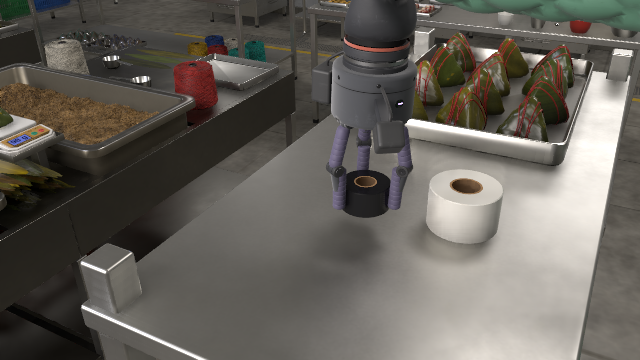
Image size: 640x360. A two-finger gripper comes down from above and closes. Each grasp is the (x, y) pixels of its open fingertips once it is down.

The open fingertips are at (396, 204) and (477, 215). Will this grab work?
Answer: No

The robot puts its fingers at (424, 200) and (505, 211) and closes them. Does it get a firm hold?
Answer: Yes

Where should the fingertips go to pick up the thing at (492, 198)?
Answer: [[423, 204], [505, 215]]

